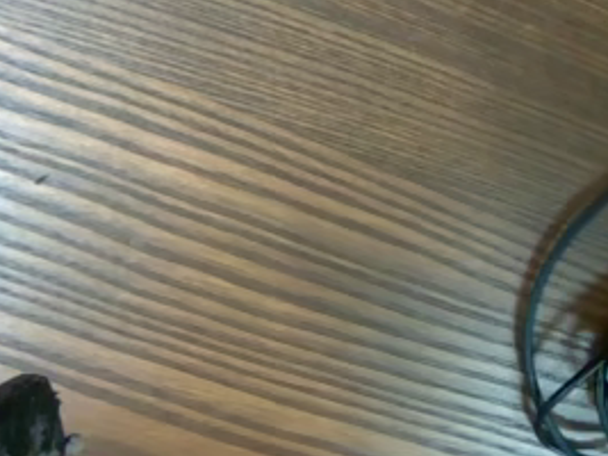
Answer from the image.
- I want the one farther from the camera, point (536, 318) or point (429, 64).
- point (536, 318)
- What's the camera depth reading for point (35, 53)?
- 8.5in
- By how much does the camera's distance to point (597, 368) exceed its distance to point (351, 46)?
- 2.0in
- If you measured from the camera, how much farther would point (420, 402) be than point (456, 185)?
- 1.4in
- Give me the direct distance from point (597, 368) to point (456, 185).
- 3.7in
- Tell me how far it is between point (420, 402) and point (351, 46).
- 5.3in
